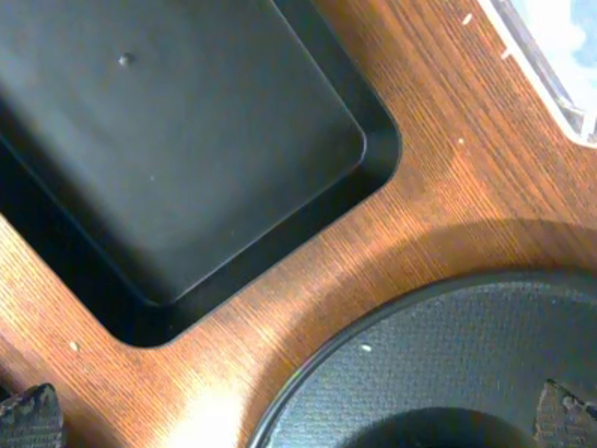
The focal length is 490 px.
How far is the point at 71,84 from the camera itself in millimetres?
278

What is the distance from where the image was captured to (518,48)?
0.940ft

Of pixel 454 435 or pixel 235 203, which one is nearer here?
pixel 235 203

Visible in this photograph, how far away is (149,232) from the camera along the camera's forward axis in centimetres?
29.5

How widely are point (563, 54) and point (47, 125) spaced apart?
29.9cm

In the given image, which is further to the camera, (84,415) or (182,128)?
(84,415)

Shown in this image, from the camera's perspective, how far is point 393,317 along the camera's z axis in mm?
314

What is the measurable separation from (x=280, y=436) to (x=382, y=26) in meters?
0.268

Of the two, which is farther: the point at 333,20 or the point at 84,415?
the point at 84,415

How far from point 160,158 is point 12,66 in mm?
93

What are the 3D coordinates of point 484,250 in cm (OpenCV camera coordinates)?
(12.0, 1.7, 31.2)

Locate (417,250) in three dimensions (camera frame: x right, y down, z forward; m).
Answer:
(0.076, 0.017, 0.309)

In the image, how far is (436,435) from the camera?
333 millimetres

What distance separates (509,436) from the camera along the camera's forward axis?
0.337 m

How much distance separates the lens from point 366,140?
0.291 meters

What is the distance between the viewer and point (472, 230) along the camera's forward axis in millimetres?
309

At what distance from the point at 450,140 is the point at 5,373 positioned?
0.315 m
